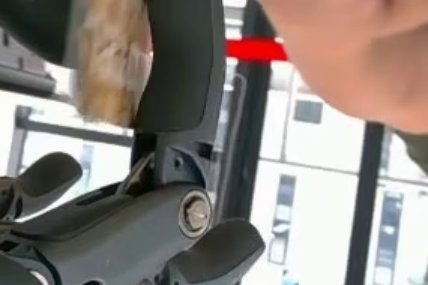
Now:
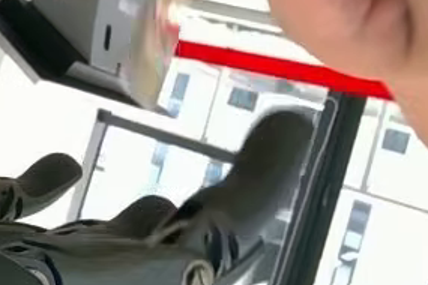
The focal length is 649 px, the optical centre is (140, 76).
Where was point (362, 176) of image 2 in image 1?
[279, 147]
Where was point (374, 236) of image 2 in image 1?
[301, 205]
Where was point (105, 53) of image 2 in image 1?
[5, 49]
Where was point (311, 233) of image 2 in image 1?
[236, 208]
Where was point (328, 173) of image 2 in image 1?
[244, 148]
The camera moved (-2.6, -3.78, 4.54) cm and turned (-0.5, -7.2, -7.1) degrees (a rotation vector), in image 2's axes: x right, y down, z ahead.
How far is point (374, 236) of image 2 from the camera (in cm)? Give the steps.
Match in image 1: (301, 205)
Lens distortion: small
Without the rotation = (301, 205) rotated by (0.5, 7.2, 7.1) degrees = (372, 229)
Shift in y = 229 - 236 = -7 px, too small to triangulate
Estimated depth ≈ 311.6 cm
